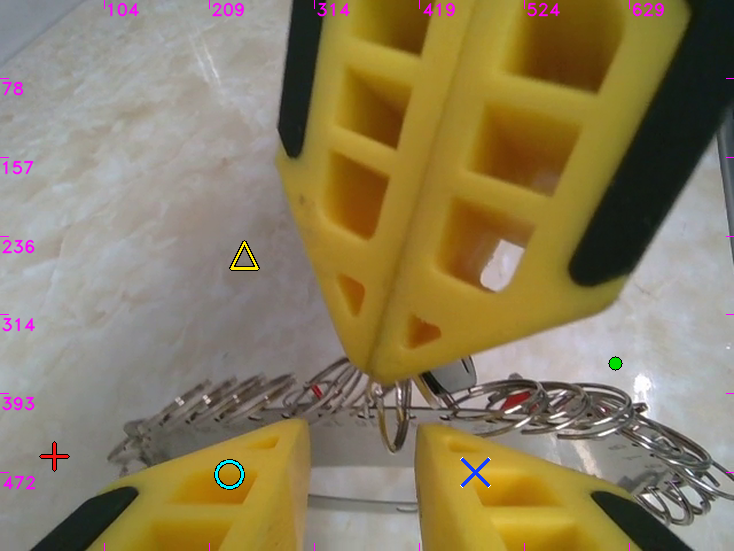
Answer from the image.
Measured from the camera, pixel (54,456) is 0.246 metres away.
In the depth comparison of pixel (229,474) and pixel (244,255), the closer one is pixel (229,474).
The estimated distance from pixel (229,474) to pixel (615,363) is 0.231 metres.
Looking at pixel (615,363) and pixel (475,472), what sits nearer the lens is pixel (475,472).
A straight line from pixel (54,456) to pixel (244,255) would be 0.159 metres long.
